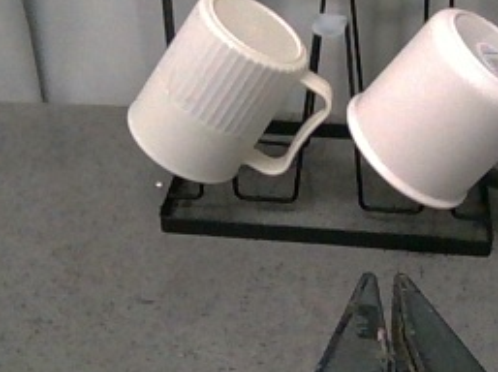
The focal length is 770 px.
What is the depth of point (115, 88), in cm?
67.6
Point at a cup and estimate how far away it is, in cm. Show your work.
Pixel: (233, 62)
Edge pixels: (182, 178), (286, 23)
Apparent size = sqrt((286 - 182)^2 + (178 - 23)^2) = 187 px
Real size ≈ 11.6 cm
Depth = focal length * real size / apparent size = 770 * 11.6 / 187 = 47.8 cm
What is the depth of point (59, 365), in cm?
43.3
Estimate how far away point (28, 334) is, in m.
0.453
